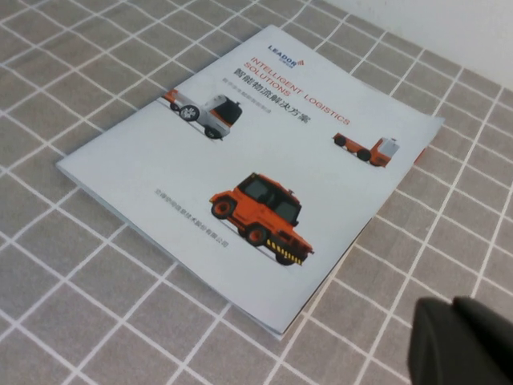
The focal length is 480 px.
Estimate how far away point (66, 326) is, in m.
0.311
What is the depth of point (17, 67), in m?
0.438
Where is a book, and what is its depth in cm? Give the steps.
Pixel: (253, 172)
Edge pixels: (175, 87), (361, 229)
Size in pixels = sqrt((361 - 175)^2 + (229 - 87)^2) = 234 px
True size ≈ 21.5 cm
Depth = focal length * true size / size in pixels = 480 * 21.5 / 234 = 44.1 cm
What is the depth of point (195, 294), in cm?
34.1
